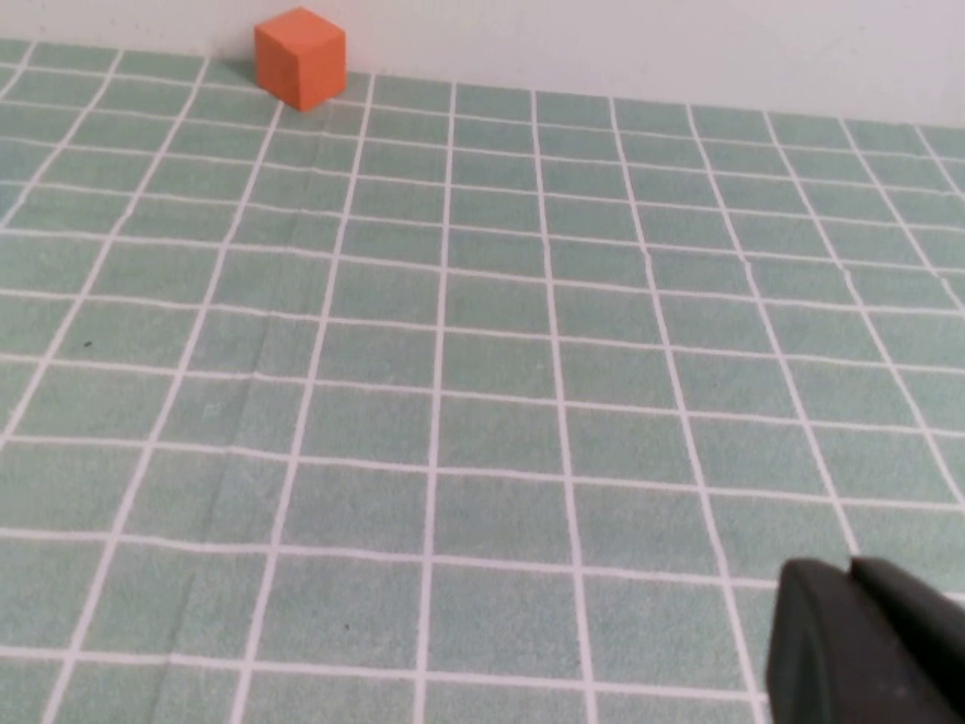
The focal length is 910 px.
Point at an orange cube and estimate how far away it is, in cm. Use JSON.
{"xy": [300, 56], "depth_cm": 51.4}
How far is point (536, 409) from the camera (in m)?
0.367
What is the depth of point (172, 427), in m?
0.333
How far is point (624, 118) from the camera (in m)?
0.576
